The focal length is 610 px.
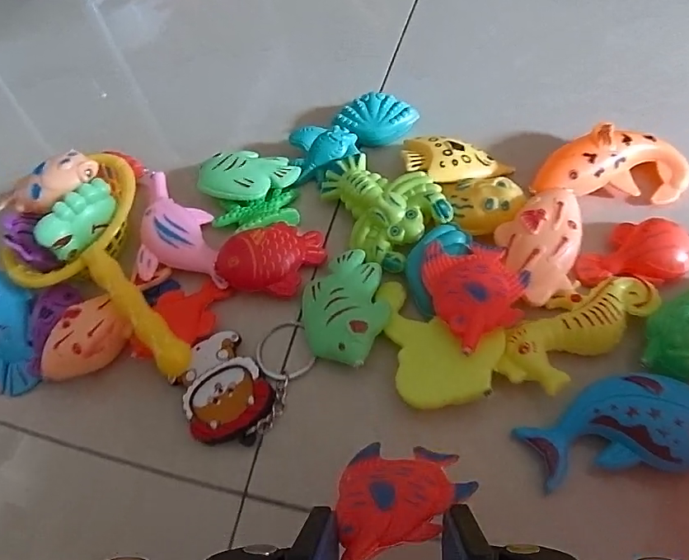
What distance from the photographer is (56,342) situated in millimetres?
251

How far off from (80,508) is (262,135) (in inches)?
8.25

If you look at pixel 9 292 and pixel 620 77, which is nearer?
pixel 9 292

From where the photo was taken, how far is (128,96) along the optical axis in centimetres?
38.0

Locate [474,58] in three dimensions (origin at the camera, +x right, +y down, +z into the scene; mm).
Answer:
(72, -130, 337)

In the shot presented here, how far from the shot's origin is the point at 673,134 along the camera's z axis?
28.5 cm

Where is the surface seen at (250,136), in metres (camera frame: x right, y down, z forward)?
(-0.052, -0.080, 0.332)

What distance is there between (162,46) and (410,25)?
172mm

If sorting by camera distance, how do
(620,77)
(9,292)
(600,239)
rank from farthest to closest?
(620,77) → (9,292) → (600,239)

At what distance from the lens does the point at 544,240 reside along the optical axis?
236 mm

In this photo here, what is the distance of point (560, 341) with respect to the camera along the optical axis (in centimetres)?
22.6

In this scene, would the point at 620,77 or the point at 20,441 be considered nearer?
the point at 20,441

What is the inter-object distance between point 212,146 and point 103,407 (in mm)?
153

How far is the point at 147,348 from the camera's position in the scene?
249 mm

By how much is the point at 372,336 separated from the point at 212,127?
17.5 cm

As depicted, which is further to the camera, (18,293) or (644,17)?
(644,17)

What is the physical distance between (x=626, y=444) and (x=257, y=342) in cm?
15.4

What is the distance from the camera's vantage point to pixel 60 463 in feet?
0.816

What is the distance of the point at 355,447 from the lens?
0.751 ft

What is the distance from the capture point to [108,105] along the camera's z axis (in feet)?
1.245

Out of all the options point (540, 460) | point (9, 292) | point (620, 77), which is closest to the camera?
point (540, 460)

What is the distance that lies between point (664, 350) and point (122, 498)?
8.79 inches

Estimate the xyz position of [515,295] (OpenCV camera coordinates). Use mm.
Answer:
(65, 5, 230)
